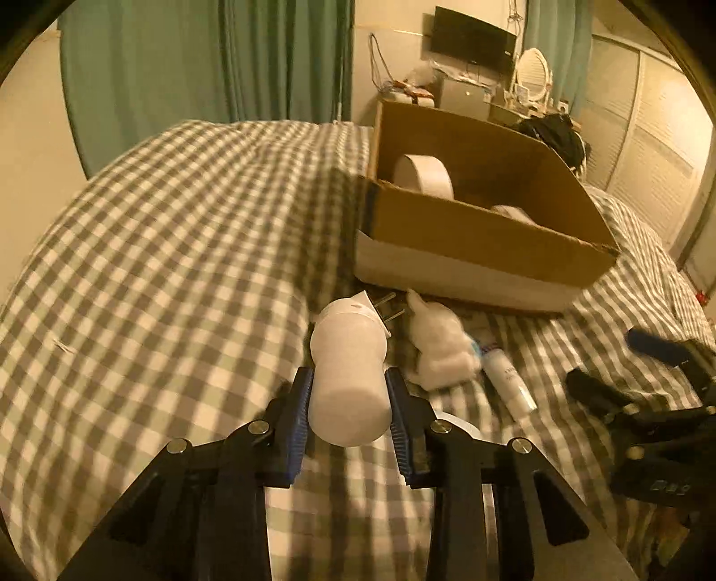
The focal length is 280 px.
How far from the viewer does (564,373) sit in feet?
0.55

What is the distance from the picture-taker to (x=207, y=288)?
153mm

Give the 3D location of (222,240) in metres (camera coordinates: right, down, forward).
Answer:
(-0.095, -0.050, 0.191)

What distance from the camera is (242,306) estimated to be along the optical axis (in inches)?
5.97

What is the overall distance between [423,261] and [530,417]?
14.3 cm

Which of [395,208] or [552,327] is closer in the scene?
[395,208]

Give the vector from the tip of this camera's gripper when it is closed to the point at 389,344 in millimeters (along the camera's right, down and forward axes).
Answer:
(31, -6, 68)

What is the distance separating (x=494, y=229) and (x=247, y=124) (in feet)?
1.21

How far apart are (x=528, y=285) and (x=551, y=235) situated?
0.171ft

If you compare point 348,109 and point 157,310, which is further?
point 348,109

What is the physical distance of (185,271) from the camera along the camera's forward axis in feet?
0.52

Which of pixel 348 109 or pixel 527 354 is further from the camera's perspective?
pixel 348 109

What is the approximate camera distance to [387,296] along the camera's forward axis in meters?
0.21

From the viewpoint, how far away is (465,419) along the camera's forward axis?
0.544 ft

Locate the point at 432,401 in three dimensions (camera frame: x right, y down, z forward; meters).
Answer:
(0.058, 0.066, 0.174)

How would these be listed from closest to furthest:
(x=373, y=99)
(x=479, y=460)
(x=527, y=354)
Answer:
(x=479, y=460) < (x=527, y=354) < (x=373, y=99)

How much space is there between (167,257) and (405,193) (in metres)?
0.15

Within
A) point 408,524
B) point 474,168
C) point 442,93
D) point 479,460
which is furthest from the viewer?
point 442,93

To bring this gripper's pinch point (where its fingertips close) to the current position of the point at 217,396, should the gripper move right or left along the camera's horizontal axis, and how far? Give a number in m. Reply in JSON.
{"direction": "left", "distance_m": 0.054}

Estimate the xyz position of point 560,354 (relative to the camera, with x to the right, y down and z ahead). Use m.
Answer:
(0.186, 0.043, 0.184)

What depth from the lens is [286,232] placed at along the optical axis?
8.79 inches

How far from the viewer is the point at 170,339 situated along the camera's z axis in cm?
11.7

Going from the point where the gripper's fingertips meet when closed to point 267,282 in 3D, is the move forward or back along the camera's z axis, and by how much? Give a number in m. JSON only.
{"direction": "forward", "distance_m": 0.039}

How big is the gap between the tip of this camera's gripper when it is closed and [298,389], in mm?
39

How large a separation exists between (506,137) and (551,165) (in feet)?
0.21

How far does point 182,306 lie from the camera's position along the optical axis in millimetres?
137

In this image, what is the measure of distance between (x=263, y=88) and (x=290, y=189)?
76.97 inches
